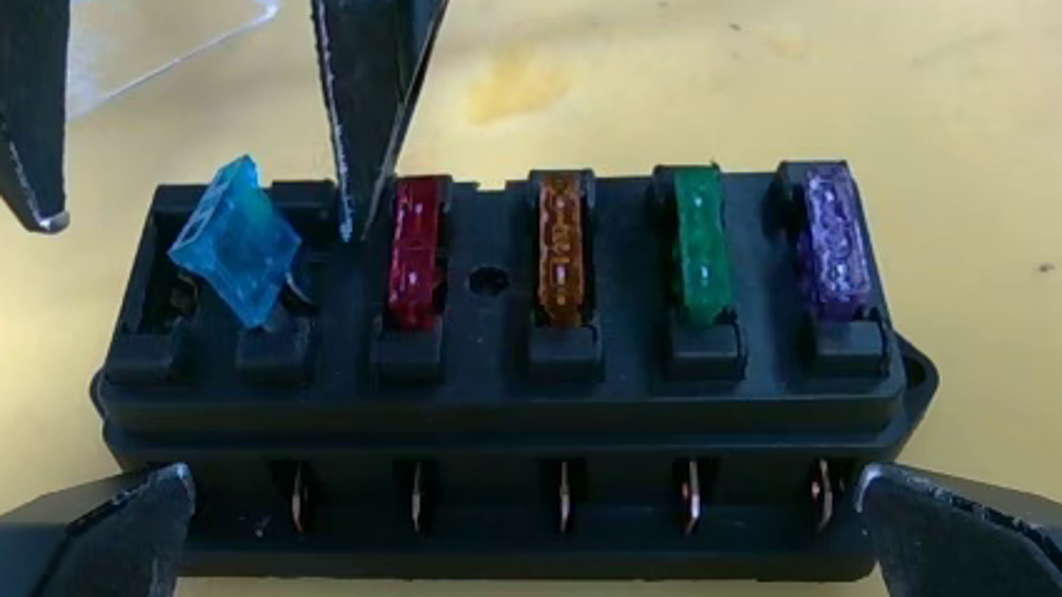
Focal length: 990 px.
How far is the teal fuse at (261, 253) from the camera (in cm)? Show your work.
Physical size ~ 1.7 cm
Opposite edges: (199, 199), (306, 293)
Size in pixels = sqrt((306 - 199)**2 + (293 - 199)**2) = 142 px
Distance from the camera = focal length * physical size / size in pixels = 990 * 1.7 / 142 = 11.9 cm
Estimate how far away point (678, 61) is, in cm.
18.7
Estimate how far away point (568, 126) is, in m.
0.180
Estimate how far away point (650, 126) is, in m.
0.178
